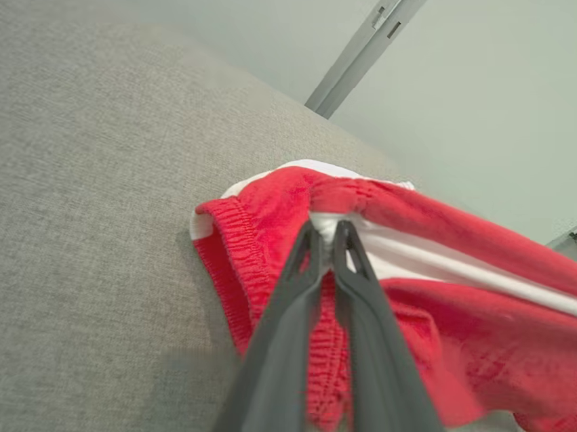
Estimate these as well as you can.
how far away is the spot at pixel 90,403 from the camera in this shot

5.1 inches

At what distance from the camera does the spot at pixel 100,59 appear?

9.6 inches

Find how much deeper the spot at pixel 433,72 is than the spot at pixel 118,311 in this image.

21.7 inches

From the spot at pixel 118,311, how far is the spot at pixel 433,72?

30.3 inches

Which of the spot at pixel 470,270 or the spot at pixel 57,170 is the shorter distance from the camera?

The spot at pixel 470,270

